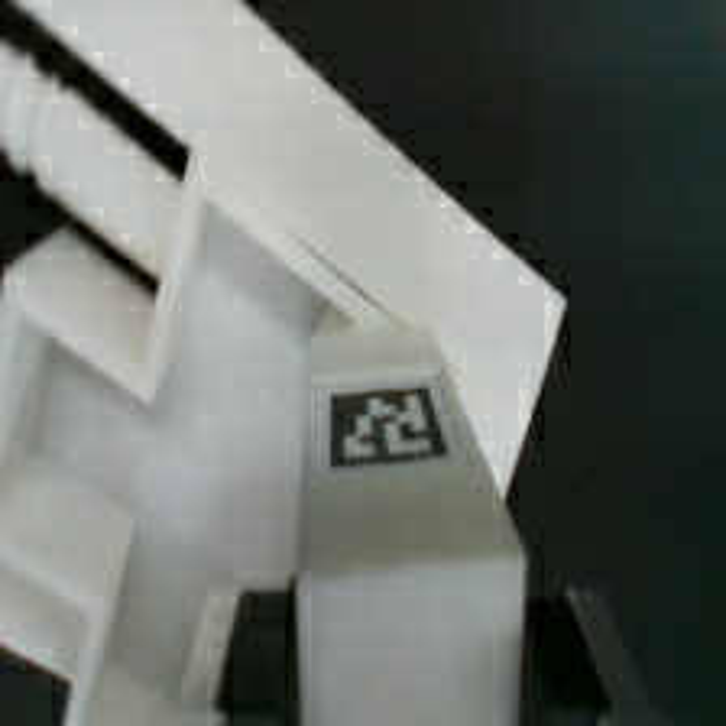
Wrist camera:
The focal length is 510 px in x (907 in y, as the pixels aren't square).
Of point (x=309, y=312) and point (x=432, y=309), which is a longer way from the camera?
=> point (x=309, y=312)
Compared with point (x=432, y=384), is point (x=500, y=465) farther from the camera?
=> Yes
What is the distance between the camera and point (x=555, y=121), in centimetres?
=> 15.0
is point (x=72, y=215) more distant from the lens than point (x=319, y=666)
=> Yes
